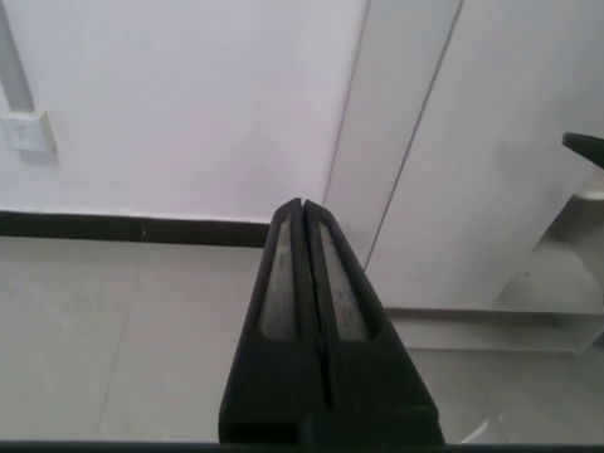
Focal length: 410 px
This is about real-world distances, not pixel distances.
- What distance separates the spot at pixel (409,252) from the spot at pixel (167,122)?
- 39.2 cm
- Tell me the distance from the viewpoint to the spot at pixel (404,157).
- 41.5 cm
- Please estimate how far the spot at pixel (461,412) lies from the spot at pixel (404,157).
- 42.7 cm
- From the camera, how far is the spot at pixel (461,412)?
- 62.7 cm
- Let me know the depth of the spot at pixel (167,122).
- 60.3 cm
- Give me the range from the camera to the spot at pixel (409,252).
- 51.1 cm
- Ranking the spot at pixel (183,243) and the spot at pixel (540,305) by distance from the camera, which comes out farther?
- The spot at pixel (183,243)
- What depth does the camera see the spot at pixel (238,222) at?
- 73.3 cm
